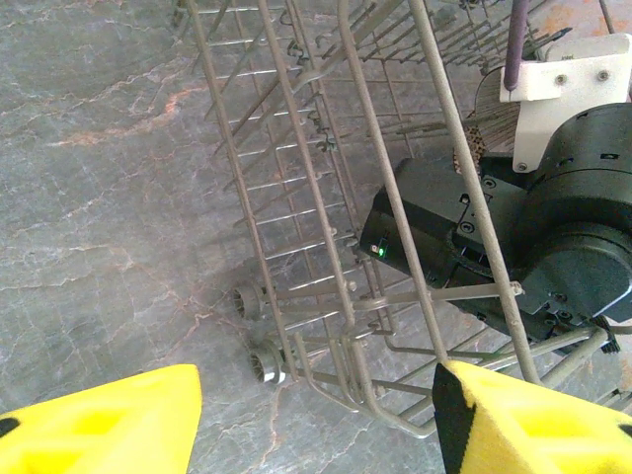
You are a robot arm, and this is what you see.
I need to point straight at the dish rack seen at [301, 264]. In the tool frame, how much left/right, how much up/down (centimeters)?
You'd move 1.4 cm to the left and 11.0 cm down.

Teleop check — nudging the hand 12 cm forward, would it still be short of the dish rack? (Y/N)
Y

